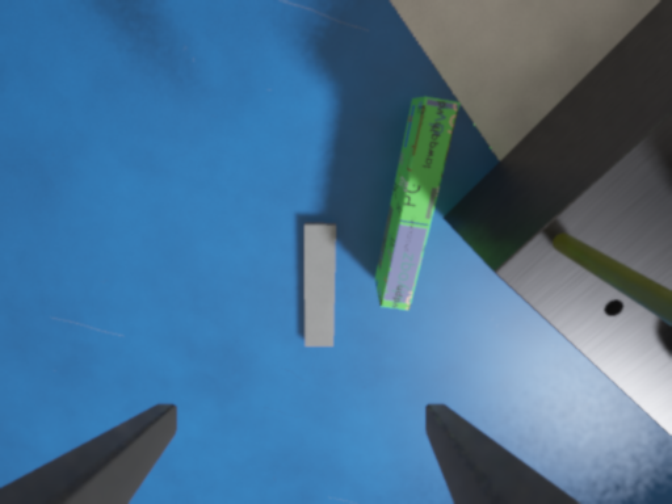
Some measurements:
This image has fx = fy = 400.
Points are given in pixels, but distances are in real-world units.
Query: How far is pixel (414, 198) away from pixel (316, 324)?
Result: ~3.6 inches
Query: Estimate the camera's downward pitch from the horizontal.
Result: ~70°
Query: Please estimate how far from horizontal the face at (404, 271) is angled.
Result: ~0°
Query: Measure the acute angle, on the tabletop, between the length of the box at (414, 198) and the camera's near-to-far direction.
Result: ~8°
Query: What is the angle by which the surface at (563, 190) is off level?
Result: ~90°
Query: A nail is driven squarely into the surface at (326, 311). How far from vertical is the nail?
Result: ~1°
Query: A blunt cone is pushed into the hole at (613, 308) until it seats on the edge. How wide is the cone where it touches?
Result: ~0.3 inches
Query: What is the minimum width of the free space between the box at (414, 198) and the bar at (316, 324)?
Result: ~0.8 inches
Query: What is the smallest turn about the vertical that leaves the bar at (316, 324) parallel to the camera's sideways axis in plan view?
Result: ~89°
